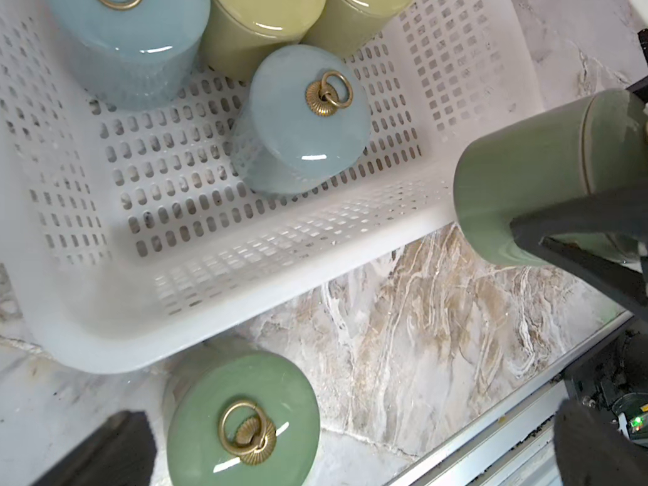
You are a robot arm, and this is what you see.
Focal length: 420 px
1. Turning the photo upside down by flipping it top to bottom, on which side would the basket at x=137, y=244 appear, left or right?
Left.
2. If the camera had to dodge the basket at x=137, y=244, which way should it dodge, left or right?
Right.
